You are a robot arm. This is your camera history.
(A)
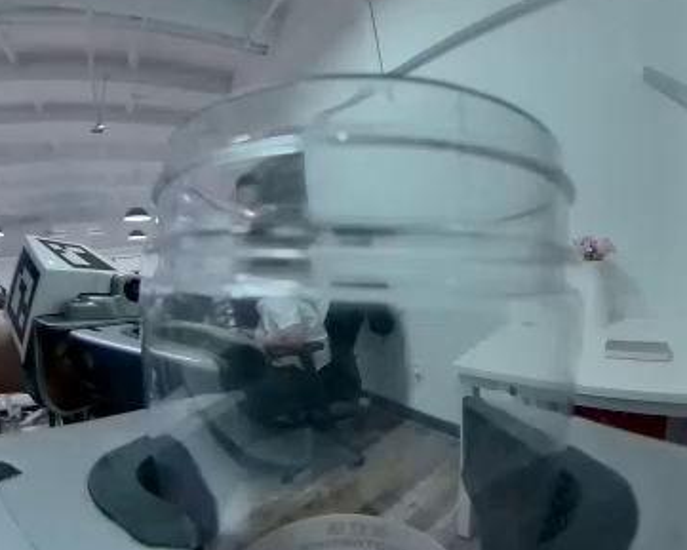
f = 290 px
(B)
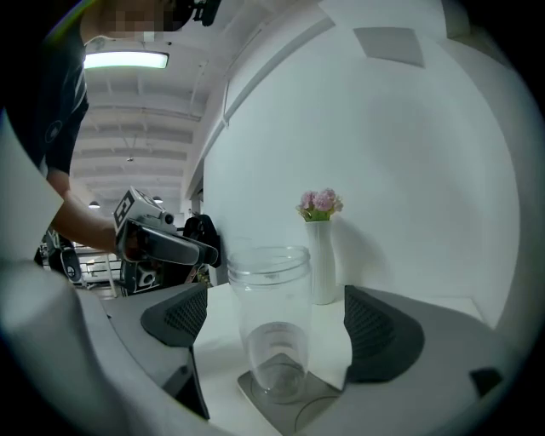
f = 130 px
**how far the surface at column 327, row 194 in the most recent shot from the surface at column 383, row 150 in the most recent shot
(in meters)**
Roughly 0.25m.

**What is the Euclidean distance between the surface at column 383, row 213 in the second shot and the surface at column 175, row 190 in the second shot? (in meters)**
I get 6.39m.

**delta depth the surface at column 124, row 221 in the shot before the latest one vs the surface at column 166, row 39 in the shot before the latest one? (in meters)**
Close to 2.66m.

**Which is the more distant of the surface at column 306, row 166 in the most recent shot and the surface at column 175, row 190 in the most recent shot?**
The surface at column 175, row 190 in the most recent shot is further away.

